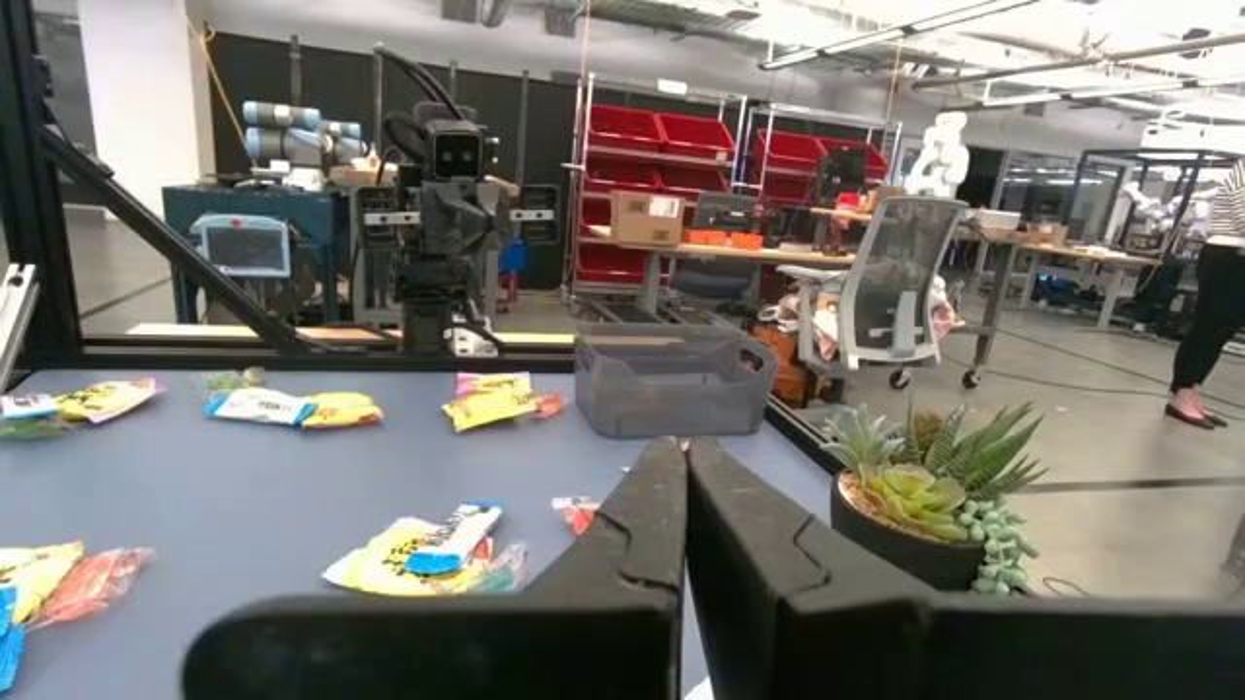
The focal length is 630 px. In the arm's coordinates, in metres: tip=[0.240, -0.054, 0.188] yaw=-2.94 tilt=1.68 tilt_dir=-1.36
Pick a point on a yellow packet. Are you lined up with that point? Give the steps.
Yellow packet: at (35, 566)
Spot straight below the gripper: below the image
Offset right in the image ≈ -0.320 m
Offset up in the image ≈ 0.199 m
Image right, in the arm's axes = (cos(yaw), sin(yaw)) = (cos(-2.94), sin(-2.94)) = (-0.980, -0.200)
Image up, in the arm's axes = (-sin(yaw), cos(yaw)) = (0.200, -0.980)
Move = offset right × image right + offset up × image up = -0.320 × (-0.980, -0.200) + 0.199 × (0.200, -0.980) = (0.353, -0.131) m
Target = tip + move = (0.240, -0.054) + (0.353, -0.131) = (0.593, -0.185) m
Length of the move = √(0.353² + (-0.131)²) = 0.377 m
Lined up (within 0.02 m)? 0.377 ≥ 0.02, so no
